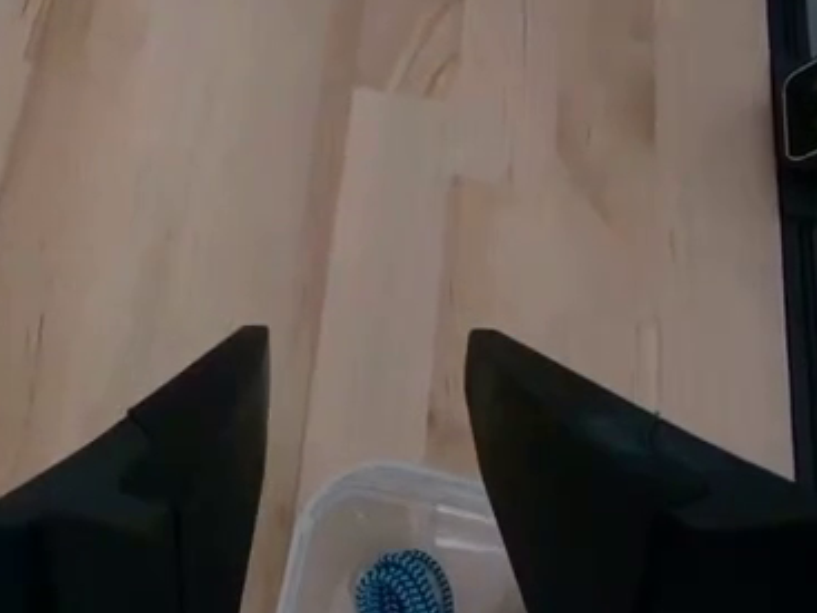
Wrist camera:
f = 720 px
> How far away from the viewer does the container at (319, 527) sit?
26.9 cm
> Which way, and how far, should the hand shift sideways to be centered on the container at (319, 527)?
left by 0.8 cm
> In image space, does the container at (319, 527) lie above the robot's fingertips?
no
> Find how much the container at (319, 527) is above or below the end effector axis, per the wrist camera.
down by 13.6 cm
